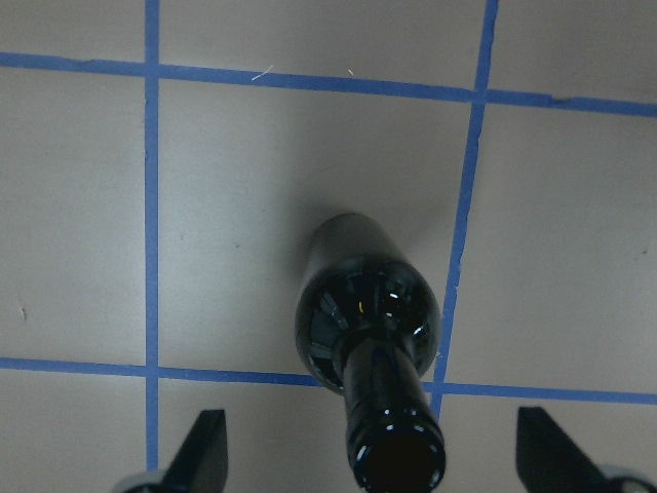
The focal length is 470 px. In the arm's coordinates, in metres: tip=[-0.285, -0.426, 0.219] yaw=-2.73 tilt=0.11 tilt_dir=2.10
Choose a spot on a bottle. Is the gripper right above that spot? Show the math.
Bottle: at (368, 320)
Going straight down, the gripper lands at: (368, 418)
Gap right in the image ≈ 0.004 m
Gap up in the image ≈ 0.016 m
Image right, in the arm's axes = (cos(yaw), sin(yaw)) = (cos(-2.73), sin(-2.73)) = (-0.916, -0.400)
Image up, in the arm's axes = (-sin(yaw), cos(yaw)) = (0.400, -0.916)
Move = gap right * image right + gap up * image up = 0.004 * (-0.916, -0.400) + 0.016 * (0.400, -0.916) = (0.003, -0.016) m
Target = tip + move = (-0.285, -0.426) + (0.003, -0.016) = (-0.282, -0.442) m
Distance to move = sqrt(0.003^2 + (-0.016)^2) = 0.016 m
Lined up (within 0.02 m)? 0.016 < 0.02, so yes
